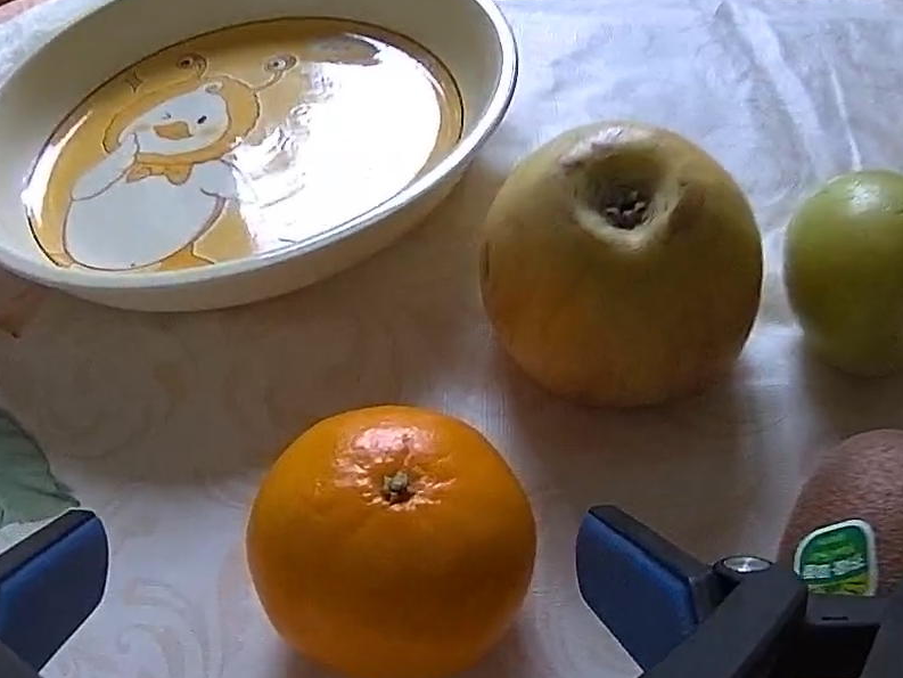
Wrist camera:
If a plate must go to the left of both the green apple and the orange at (391, 544) in the image, which one must it go beside, the green apple or the orange at (391, 544)?
Answer:
the orange
Which direction, left or right, should a viewer glance to move from the orange at (391, 544) over to the green apple in this picture?
Answer:
right
If the photo is trimmed a little at a time from the bottom, which of the orange at (391, 544) or the green apple gets cut off first?
Answer:
the orange
